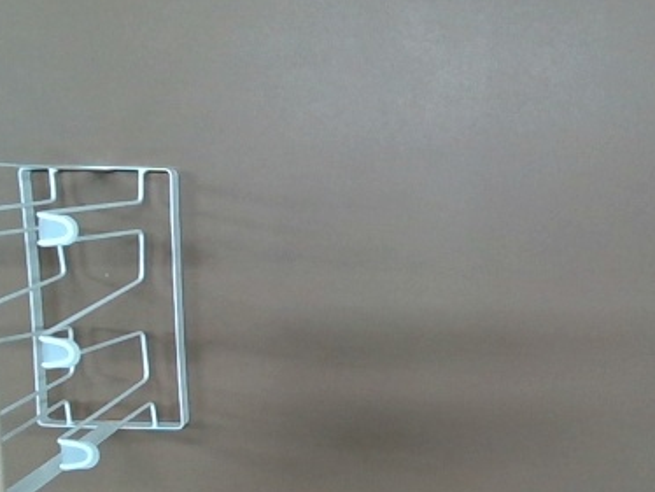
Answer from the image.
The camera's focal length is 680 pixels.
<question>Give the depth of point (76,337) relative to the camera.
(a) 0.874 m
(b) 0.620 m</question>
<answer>b</answer>
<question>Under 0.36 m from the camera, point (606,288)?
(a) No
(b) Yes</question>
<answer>a</answer>
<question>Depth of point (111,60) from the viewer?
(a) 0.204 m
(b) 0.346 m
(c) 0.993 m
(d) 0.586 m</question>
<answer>d</answer>
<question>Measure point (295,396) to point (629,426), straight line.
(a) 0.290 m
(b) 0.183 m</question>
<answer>a</answer>
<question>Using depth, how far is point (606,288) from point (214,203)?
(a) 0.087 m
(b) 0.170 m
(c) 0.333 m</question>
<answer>c</answer>
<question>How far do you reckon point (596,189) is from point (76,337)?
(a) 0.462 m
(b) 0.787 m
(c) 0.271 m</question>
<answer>a</answer>
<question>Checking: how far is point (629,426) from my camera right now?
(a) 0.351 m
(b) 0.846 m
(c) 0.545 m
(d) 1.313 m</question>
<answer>c</answer>
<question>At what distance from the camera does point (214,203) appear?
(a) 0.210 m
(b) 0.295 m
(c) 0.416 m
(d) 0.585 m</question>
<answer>d</answer>
